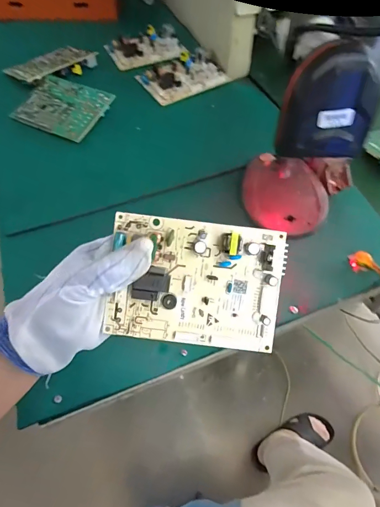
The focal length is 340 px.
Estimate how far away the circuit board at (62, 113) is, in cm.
54.1
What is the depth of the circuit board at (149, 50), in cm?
65.7
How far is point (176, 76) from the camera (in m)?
0.590
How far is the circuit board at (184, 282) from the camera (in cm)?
27.2
